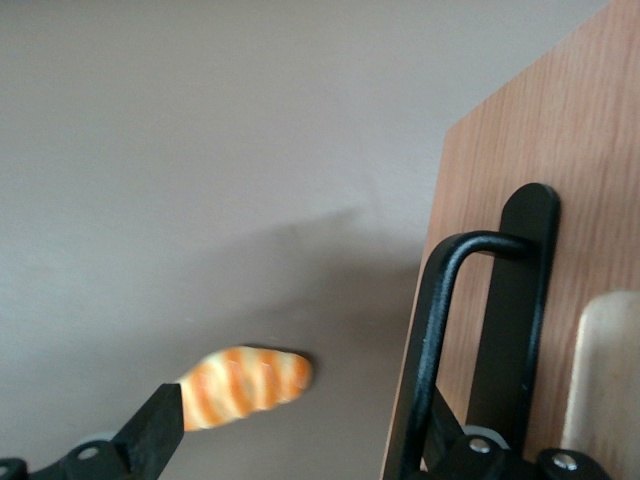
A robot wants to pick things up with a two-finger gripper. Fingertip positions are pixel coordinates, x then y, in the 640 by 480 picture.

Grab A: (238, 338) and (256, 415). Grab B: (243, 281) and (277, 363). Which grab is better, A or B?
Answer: A

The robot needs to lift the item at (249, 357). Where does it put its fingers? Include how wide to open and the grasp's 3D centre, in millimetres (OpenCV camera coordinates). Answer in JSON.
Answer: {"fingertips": [[237, 333], [259, 419]], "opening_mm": 81, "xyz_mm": [-68, 120, 355]}

